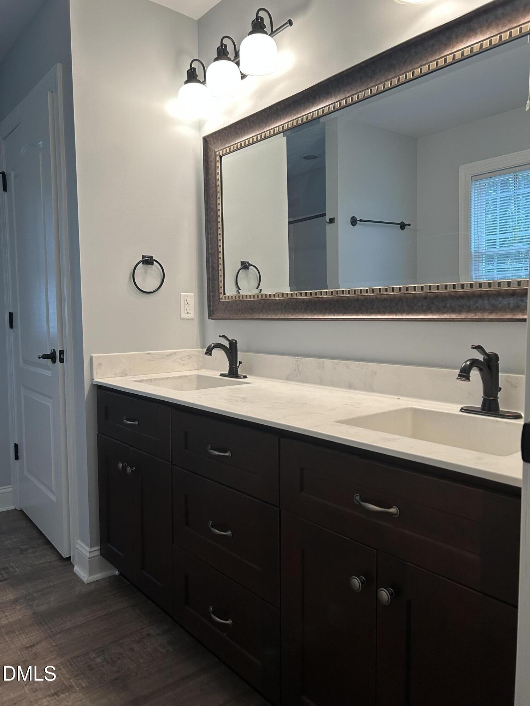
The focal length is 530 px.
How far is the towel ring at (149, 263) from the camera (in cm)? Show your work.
Endpoints: (147, 254), (147, 294)
Actual size ≈ 17.5 cm
Apparent size = 294 - 254 = 40 px
Depth = focal length * actual size / apparent size = 530 * 17.5 / 40 = 231.9 cm
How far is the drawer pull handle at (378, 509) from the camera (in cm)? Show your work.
Endpoints: (353, 499), (399, 514)
Actual size ≈ 9.9 cm
Apparent size = sqrt((399 - 353)^2 + (514 - 499)^2) = 48 px
Depth = focal length * actual size / apparent size = 530 * 9.9 / 48 = 109.3 cm
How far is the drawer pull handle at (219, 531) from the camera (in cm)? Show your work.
Endpoints: (207, 525), (232, 537)
Actual size ≈ 7.9 cm
Apparent size = sqrt((232 - 207)^2 + (537 - 525)^2) = 28 px
Depth = focal length * actual size / apparent size = 530 * 7.9 / 28 = 149.5 cm
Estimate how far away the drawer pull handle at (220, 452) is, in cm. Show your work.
Endpoints: (207, 450), (231, 456)
Actual size ≈ 7.2 cm
Apparent size = sqrt((231 - 207)^2 + (456 - 450)^2) = 25 px
Depth = focal length * actual size / apparent size = 530 * 7.2 / 25 = 152.6 cm
